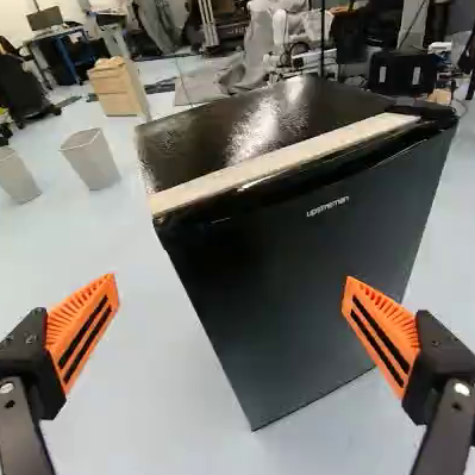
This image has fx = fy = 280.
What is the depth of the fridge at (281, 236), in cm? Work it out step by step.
Real span ≈ 46.2 cm
Opposite edges: (182, 285), (445, 156)
Span in pixels = √((445 - 182)² + (285 - 156)²) = 293 px
Distance from the camera = focal length · real span / span in pixels = 280 · 46.2 / 293 = 44.2 cm
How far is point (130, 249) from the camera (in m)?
1.568
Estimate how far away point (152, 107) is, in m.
3.788
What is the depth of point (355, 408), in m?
0.818
